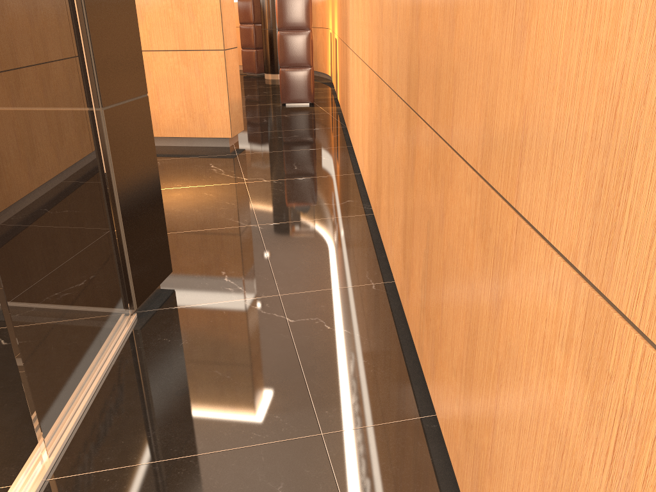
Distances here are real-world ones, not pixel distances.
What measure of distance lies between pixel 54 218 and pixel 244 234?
5.64ft

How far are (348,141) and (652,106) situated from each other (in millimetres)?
5351

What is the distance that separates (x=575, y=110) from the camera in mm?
766

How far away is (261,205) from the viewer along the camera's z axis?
4.00 meters

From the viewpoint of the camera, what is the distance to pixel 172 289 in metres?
2.82

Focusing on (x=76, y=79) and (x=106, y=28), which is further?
(x=106, y=28)

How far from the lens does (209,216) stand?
381cm

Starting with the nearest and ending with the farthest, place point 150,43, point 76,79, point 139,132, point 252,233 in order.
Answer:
point 76,79 → point 139,132 → point 252,233 → point 150,43

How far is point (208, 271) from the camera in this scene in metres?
3.00

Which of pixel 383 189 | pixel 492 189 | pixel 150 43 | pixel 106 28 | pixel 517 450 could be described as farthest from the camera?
pixel 150 43

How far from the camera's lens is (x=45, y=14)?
1.80 metres

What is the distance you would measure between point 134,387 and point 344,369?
78 centimetres

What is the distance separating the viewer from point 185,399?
2.02 meters

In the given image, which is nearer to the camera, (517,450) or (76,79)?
(517,450)

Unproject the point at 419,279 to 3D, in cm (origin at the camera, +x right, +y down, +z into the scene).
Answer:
(32, 12, 197)

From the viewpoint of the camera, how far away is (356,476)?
1.67 metres

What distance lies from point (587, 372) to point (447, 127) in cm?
89

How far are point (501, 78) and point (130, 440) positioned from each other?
61.0 inches

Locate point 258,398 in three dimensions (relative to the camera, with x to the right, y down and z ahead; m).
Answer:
(-0.25, 0.54, 2.02)

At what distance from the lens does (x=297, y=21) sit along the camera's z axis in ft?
25.2

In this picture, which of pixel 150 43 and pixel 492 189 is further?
pixel 150 43

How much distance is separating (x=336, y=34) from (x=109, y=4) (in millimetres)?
5991

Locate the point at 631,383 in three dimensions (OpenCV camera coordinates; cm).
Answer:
(35, 16, 65)
